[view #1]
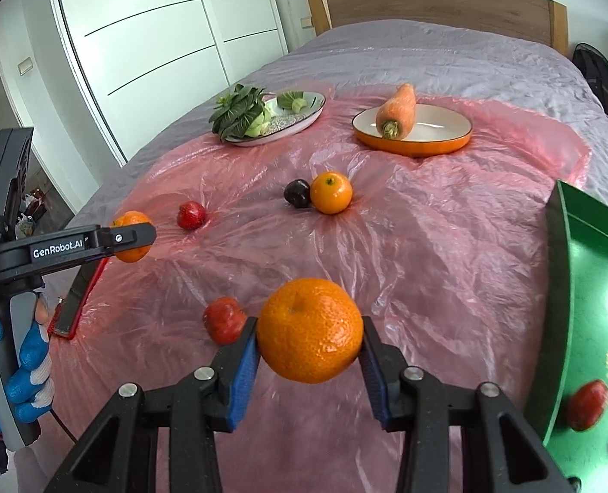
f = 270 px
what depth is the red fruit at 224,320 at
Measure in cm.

17.2 cm, roughly.

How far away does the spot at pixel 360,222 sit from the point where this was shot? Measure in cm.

That's 21.9 cm.

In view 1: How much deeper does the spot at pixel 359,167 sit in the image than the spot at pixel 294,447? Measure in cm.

15.2 cm more distance.

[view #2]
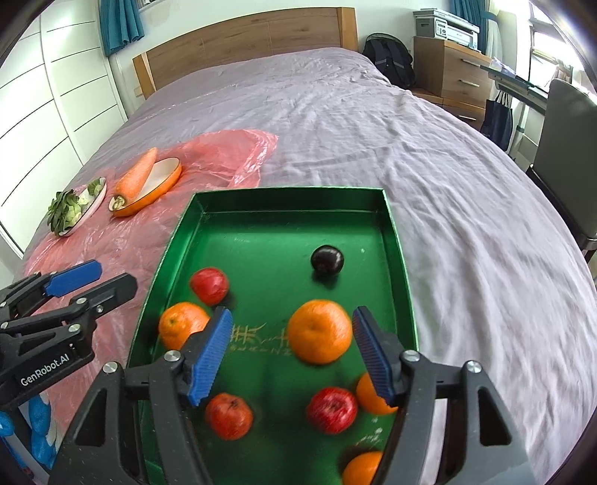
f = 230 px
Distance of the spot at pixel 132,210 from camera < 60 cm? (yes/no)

yes

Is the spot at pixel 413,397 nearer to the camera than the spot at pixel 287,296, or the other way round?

Going with the spot at pixel 413,397.

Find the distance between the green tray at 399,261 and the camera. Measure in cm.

About 17.4 cm from the camera.

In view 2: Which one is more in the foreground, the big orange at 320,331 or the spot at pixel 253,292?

Pretty sure it's the big orange at 320,331.

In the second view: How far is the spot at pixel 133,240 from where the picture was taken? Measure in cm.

The depth is 25.7 cm.

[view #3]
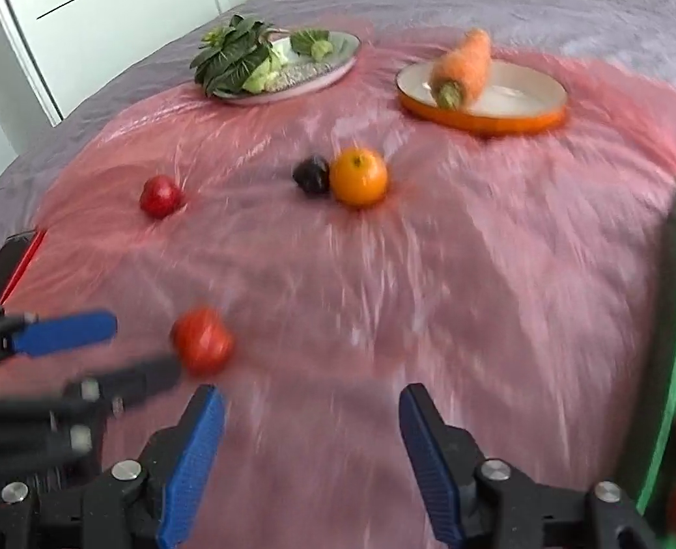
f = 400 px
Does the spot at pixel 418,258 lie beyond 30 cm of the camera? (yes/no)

no

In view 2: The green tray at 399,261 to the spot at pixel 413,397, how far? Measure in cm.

About 13.7 cm.

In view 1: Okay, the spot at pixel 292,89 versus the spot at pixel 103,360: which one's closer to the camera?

The spot at pixel 103,360 is nearer the lens.

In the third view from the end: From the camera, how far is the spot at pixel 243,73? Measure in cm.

123.5 cm, roughly.

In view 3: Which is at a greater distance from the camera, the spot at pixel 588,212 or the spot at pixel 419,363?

The farther one is the spot at pixel 588,212.

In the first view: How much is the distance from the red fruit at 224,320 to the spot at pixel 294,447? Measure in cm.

Roughly 9.6 cm in a straight line.

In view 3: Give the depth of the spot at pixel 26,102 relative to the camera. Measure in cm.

I'd estimate 77.3 cm.

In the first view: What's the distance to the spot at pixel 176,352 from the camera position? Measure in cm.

It's 17.6 cm away.

